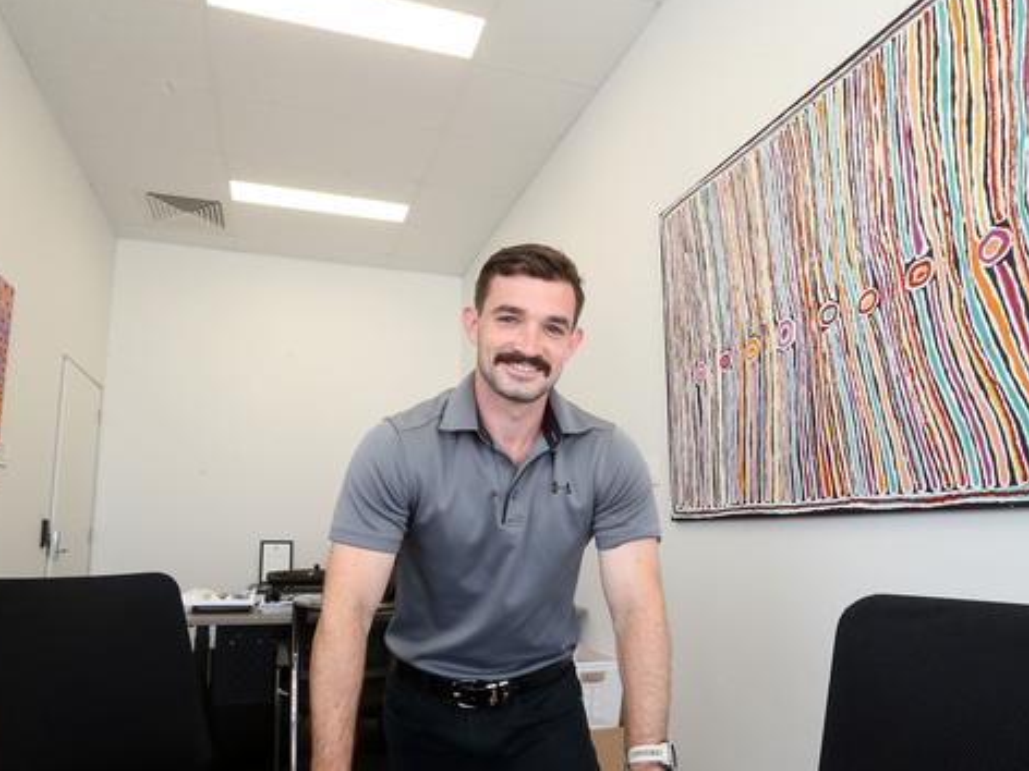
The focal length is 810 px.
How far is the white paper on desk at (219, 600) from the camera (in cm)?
290.8
